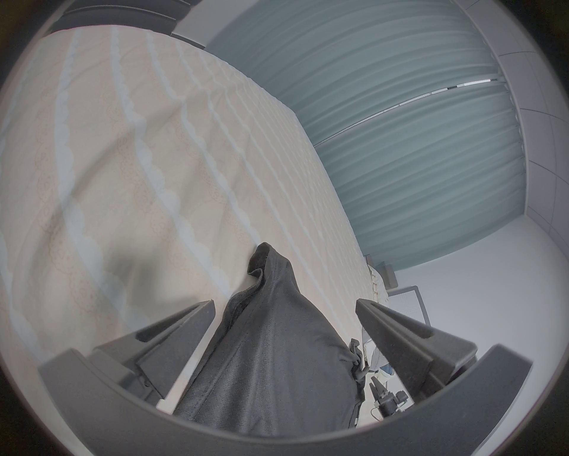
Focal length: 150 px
Q: Distance, the point at x=354, y=115 to the point at x=401, y=278, in centimetres? Tell me briefly.
A: Just about 176.3 cm.
Q: From where the camera stands, is the point at x=307, y=97 or the point at x=401, y=278 closer? Answer in a sentence.
A: It looks like the point at x=307, y=97 is nearer.
Q: Check which of the point at x=332, y=204 and the point at x=354, y=115 is farther from the camera. Answer in a sentence.
A: I'd go with the point at x=354, y=115.
Q: For this image, is the point at x=398, y=220 less than 250 cm away from the camera? True or false?
A: true
Q: I want to know how far the point at x=285, y=143 is from the camera. (Unit: centimetres) Tell me briefly.
A: Roughly 45.9 cm from the viewpoint.
Q: Could you estimate how far the point at x=351, y=275 is from the camera, in centimetres? Tell me briefly.
A: Around 61.0 cm.
